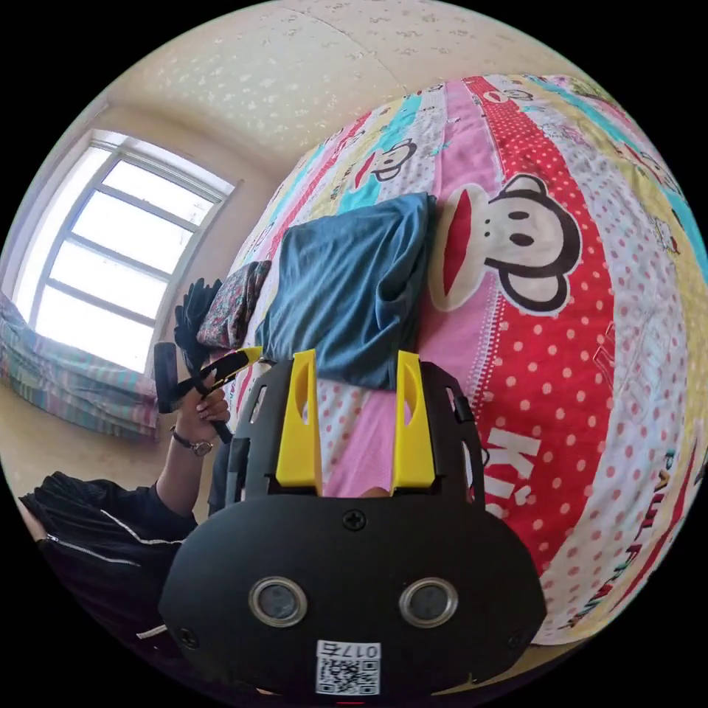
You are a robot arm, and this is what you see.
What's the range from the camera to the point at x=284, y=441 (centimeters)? 7.0 centimeters.
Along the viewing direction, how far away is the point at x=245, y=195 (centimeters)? 118.5 centimeters.
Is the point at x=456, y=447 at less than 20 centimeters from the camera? Yes.
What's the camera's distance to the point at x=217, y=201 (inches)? 48.2 inches.
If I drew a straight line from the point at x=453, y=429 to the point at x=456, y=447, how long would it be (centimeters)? 0.8 centimeters.
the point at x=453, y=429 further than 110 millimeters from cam No.
